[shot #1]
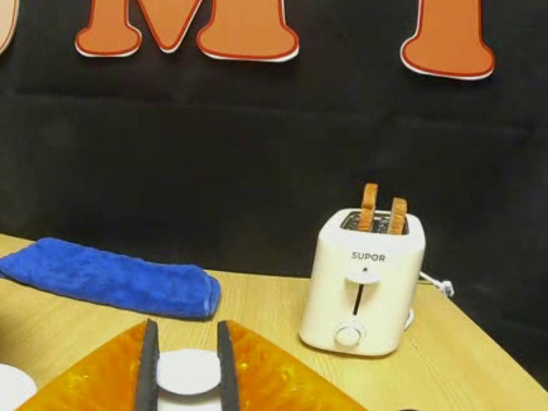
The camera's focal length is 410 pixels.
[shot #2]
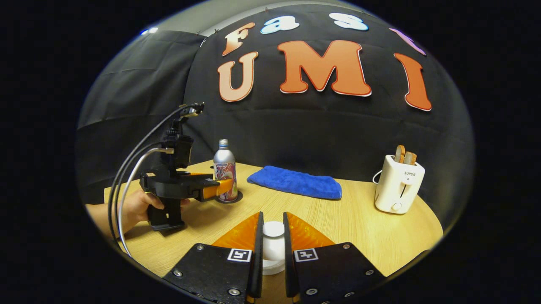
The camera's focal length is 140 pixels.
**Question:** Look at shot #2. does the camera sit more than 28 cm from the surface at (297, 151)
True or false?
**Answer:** true

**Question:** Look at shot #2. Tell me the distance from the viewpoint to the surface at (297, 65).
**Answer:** 43.0 cm

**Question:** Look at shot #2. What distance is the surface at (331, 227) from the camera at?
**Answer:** 24.7 cm

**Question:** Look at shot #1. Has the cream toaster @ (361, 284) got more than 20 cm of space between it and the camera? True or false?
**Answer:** true

